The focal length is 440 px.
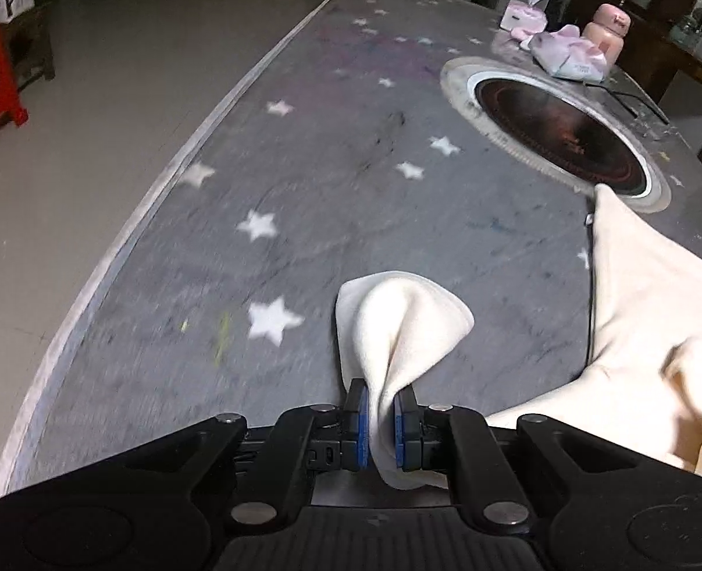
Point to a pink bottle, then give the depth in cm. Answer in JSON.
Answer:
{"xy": [608, 29], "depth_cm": 57.3}

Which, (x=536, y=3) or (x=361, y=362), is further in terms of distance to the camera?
(x=536, y=3)

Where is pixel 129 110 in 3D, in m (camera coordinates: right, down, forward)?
(-0.872, -0.671, 1.428)

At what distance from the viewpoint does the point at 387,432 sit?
144 millimetres

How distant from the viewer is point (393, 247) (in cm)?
25.6

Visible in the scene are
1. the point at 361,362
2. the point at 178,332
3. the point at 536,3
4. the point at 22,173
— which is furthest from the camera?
the point at 22,173

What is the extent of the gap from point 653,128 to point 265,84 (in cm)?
63.3

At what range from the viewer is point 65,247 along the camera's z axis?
1.000 metres

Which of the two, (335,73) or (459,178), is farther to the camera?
(335,73)

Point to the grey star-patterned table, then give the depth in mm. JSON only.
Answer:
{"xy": [320, 177], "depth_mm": 286}

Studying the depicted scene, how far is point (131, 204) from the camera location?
1.140 m

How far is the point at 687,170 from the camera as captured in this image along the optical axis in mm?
494

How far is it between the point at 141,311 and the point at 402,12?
2.167ft

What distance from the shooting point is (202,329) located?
0.650 ft

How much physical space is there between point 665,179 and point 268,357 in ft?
1.743

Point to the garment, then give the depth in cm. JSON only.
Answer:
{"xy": [401, 322], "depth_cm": 17.0}

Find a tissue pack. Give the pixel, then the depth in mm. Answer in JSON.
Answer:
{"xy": [570, 53], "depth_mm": 542}

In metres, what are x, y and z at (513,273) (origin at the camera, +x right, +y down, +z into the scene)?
(0.103, -0.007, 0.262)

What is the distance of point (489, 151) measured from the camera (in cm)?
35.6

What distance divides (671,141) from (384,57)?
0.521 m

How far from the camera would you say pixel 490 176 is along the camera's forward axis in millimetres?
331
